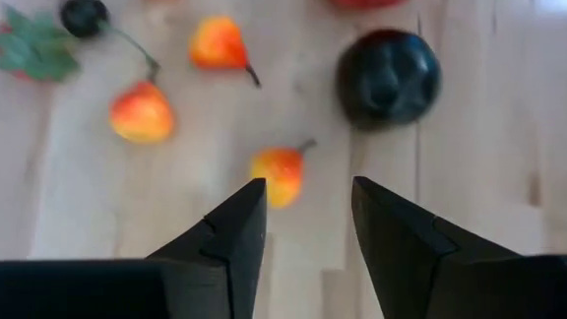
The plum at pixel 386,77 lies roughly 0.081 metres from the fingertips.
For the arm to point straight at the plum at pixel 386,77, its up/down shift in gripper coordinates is 0.029 metres up.
